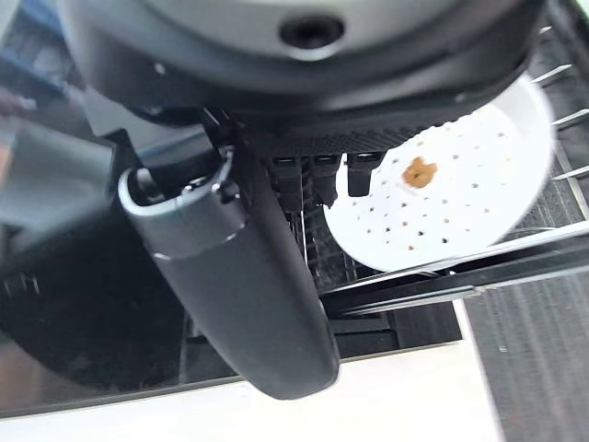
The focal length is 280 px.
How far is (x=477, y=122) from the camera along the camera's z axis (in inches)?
9.78

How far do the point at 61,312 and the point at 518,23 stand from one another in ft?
0.618

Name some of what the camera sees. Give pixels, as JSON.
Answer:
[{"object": "white plate", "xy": [459, 194]}]

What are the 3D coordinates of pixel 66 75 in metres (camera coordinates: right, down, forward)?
(-0.136, -0.094, 0.166)

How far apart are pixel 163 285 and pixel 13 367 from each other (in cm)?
7.1

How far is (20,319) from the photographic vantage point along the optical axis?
125 millimetres

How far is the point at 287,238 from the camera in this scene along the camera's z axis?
0.077 m

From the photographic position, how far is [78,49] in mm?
47

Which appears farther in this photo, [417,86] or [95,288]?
[95,288]

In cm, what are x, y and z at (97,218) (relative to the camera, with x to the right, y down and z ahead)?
(-11.0, -0.7, 15.7)

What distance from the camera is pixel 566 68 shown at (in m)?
0.201

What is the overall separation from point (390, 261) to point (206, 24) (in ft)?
0.834

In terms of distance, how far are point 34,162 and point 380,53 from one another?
7.17 inches

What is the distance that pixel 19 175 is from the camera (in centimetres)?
14.1

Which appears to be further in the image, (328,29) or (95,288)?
(95,288)

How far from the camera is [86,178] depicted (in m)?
0.159

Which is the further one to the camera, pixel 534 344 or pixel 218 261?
pixel 534 344

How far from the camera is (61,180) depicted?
5.96 inches
